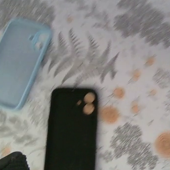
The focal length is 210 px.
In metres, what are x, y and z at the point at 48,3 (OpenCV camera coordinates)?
(-0.065, -0.148, 0.407)

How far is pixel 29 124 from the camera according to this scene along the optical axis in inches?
14.06

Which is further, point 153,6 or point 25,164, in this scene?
point 153,6

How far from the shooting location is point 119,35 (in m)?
0.376

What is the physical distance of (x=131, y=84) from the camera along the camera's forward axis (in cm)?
35.2

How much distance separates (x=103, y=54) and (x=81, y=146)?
0.158 metres

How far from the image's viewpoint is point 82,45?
379mm

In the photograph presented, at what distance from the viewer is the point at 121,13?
1.267ft

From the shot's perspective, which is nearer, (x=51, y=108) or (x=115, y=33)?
(x=51, y=108)

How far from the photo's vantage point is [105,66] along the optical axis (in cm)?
36.5

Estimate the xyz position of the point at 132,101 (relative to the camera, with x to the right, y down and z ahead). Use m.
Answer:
(0.079, 0.027, 0.345)

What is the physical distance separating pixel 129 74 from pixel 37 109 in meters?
0.161

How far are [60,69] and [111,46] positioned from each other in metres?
0.096

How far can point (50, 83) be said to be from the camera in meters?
0.369

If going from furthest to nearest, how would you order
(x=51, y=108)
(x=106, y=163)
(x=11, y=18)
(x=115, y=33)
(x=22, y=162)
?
(x=11, y=18), (x=115, y=33), (x=51, y=108), (x=106, y=163), (x=22, y=162)

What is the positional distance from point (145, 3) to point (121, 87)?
168mm

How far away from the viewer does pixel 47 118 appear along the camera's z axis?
0.356m

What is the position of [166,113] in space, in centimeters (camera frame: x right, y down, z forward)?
(13.5, 4.8, 33.3)

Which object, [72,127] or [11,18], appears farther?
[11,18]

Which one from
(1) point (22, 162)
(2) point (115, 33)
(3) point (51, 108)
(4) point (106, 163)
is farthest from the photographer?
(2) point (115, 33)

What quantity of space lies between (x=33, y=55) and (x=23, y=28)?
5.4 centimetres

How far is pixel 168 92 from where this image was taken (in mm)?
341

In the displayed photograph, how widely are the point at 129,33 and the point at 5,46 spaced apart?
8.51 inches
